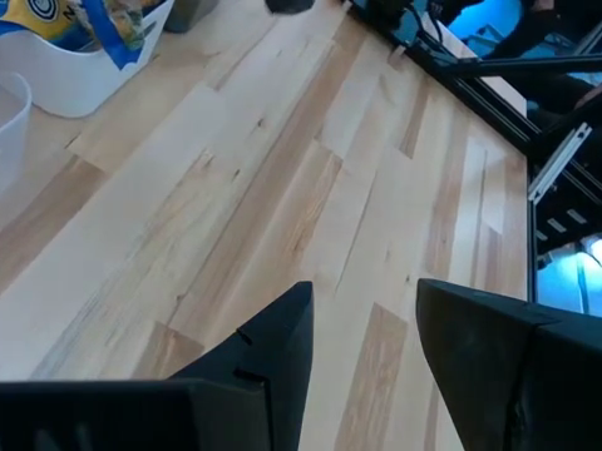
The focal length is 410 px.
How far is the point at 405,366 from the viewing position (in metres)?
0.39

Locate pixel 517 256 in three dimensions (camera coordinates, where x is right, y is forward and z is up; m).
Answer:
(0.318, 0.574, -0.045)

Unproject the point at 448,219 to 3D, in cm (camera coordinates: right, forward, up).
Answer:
(19.7, 52.9, 0.8)

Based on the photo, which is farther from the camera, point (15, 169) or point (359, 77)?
point (359, 77)

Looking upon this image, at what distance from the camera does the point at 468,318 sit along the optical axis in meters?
0.08

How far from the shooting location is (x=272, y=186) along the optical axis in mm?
411

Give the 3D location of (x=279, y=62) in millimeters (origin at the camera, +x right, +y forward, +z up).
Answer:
(-26, 498, 199)

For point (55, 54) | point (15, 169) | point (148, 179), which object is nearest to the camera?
point (55, 54)

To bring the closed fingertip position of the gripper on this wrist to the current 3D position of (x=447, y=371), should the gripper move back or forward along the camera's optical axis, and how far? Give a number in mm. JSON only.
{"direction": "back", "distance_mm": 24}

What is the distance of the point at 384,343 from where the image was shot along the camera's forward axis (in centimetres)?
39.2

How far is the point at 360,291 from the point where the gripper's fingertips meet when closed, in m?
0.30

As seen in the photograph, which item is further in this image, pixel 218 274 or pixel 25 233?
pixel 218 274

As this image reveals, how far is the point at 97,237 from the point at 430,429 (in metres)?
0.34

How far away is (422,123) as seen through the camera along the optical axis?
23.63 inches

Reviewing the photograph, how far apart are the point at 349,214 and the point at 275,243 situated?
10.3cm

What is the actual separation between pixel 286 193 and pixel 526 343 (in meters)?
0.36

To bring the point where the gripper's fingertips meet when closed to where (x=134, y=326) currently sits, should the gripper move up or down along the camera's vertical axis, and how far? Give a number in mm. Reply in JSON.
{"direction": "down", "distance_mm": 52}

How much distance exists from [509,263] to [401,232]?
20.1 cm

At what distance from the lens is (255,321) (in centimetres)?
8.0

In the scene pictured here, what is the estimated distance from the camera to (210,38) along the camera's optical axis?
45.8 centimetres

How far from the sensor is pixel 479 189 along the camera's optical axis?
602 millimetres

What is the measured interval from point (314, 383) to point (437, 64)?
1.839ft

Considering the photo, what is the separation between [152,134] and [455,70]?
523mm

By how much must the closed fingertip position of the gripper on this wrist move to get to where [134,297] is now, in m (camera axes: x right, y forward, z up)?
(-0.138, 0.195, -0.033)

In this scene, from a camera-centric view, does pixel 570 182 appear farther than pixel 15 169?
Yes

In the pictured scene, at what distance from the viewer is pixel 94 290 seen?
0.29 m

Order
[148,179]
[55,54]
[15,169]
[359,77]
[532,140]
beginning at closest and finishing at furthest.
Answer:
[55,54] < [15,169] < [148,179] < [359,77] < [532,140]
